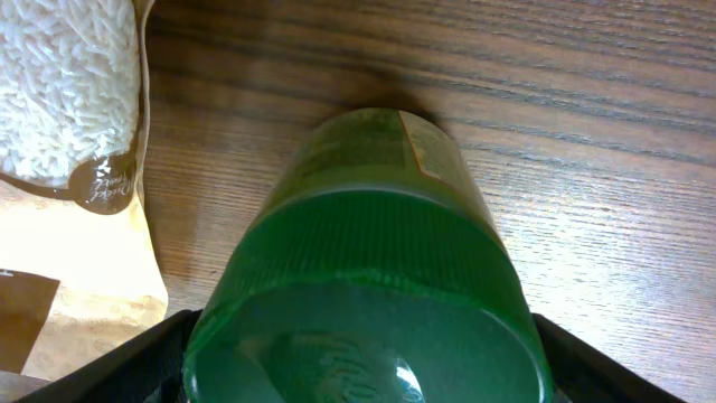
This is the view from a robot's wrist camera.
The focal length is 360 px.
What's the remaining forward stroke to the grain bag at pixel (83, 291)? Use centimetres. -> 5.2
The grain bag at pixel (83, 291) is on the left or the right of the end effector? -> left
